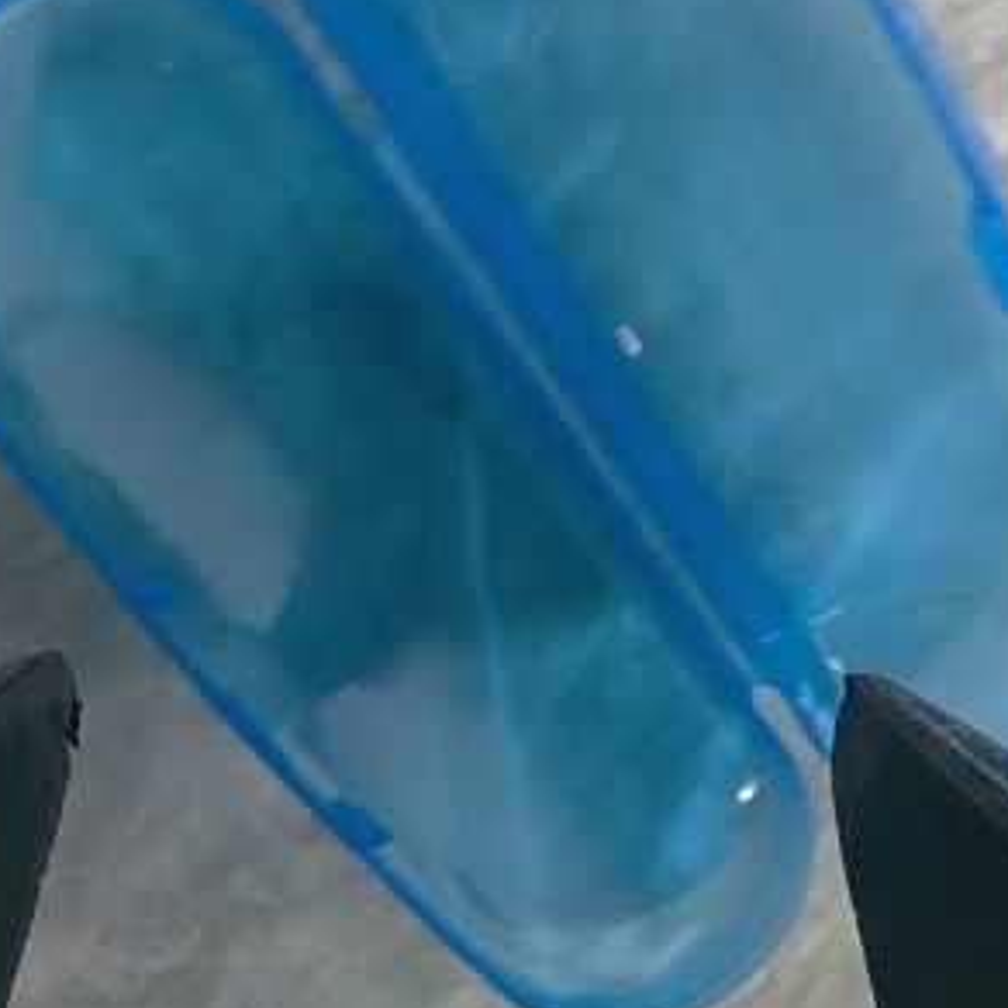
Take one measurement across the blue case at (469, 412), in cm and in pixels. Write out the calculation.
True span ≈ 13.5 cm
Endpoints: (152, 627), (950, 88)
Span in the image = √((950 − 152)² + (627 − 88)²) = 963 px
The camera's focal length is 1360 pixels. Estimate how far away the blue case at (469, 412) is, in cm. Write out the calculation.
Depth = focal length × true span / span in the image = 1360 × 13.5 / 963 = 19.1 cm
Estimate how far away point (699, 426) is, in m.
0.195
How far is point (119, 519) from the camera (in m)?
0.174
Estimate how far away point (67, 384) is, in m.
0.168
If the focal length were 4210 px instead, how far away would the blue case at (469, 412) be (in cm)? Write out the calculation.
Depth = focal length × true span / span in the image = 4210 × 13.5 / 963 = 59.0 cm
